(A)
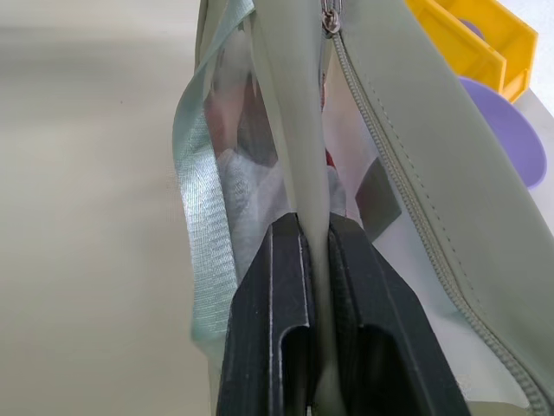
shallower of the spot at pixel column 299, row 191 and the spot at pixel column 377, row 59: The spot at pixel column 299, row 191
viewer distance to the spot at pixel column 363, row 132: 11 centimeters
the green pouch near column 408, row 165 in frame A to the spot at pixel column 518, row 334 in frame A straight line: 5 centimeters
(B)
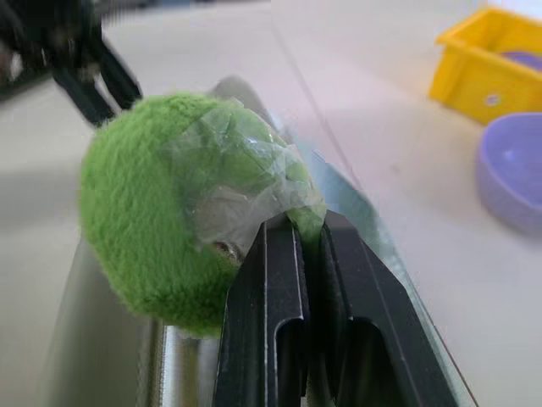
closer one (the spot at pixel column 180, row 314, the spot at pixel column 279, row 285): The spot at pixel column 279, row 285
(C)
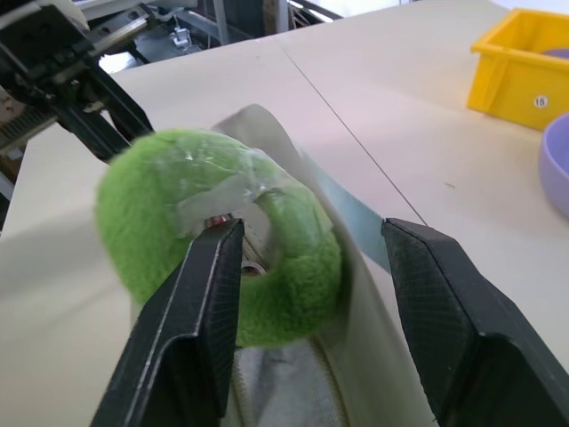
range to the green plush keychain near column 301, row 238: 11 centimeters
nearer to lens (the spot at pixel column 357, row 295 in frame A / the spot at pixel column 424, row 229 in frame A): The spot at pixel column 357, row 295 in frame A
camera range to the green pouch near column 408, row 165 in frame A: 10 centimeters
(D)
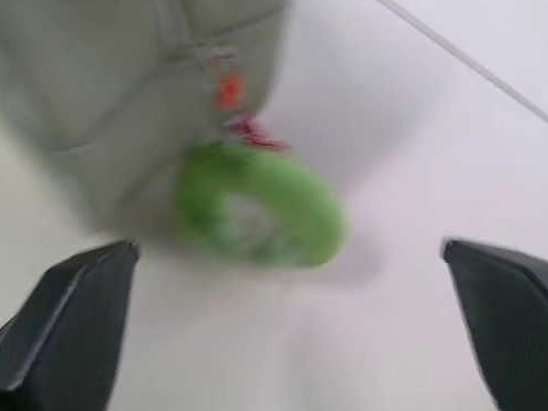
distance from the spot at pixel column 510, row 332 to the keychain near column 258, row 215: 9 centimeters
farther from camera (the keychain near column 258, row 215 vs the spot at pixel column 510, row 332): The keychain near column 258, row 215
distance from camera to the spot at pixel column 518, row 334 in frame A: 8 centimeters
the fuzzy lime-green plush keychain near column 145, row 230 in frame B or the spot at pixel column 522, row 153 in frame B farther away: The spot at pixel column 522, row 153 in frame B
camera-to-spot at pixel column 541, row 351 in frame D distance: 7 centimeters
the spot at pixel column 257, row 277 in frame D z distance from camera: 17 centimeters
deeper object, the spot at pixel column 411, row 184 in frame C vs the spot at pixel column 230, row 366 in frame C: The spot at pixel column 411, row 184 in frame C
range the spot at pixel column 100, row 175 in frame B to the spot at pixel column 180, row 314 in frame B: 4 centimeters
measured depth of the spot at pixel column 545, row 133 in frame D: 24 centimeters
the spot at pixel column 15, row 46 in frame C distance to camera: 17 centimeters
